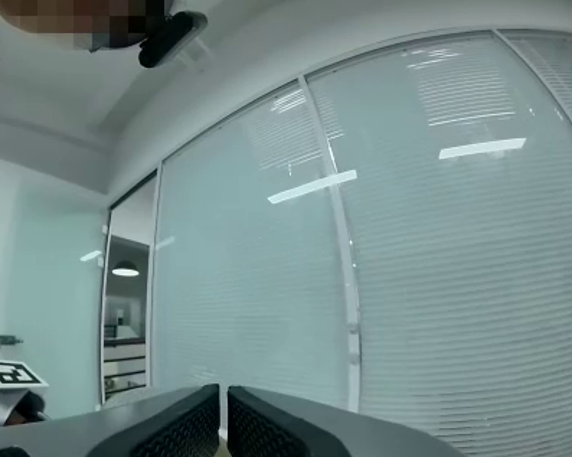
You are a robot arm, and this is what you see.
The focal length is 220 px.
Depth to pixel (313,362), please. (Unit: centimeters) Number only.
65.7
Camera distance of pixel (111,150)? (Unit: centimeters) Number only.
199.8
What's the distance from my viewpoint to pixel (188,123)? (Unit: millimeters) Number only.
1446
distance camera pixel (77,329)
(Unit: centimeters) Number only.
107.5
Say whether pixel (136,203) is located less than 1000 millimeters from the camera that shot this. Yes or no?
no
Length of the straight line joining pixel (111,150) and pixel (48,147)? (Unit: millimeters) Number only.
745
